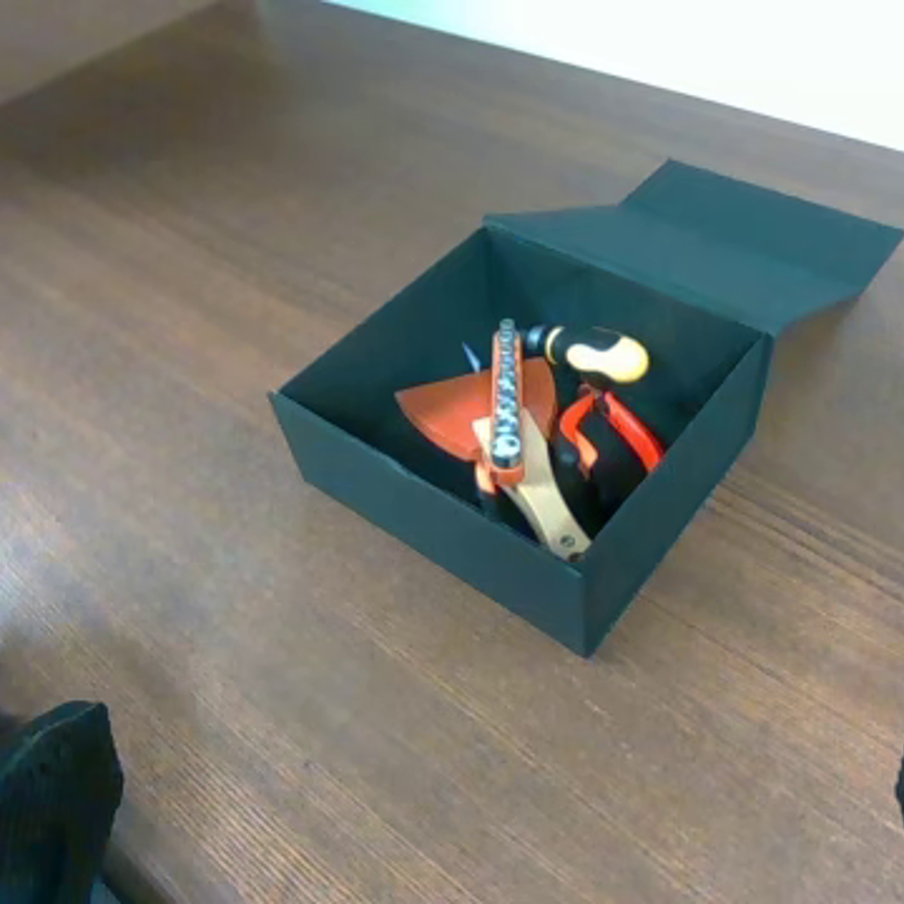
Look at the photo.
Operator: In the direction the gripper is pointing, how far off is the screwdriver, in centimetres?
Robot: Roughly 39.6 centimetres.
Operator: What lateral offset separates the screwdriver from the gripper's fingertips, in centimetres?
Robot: 5.3 centimetres to the right.
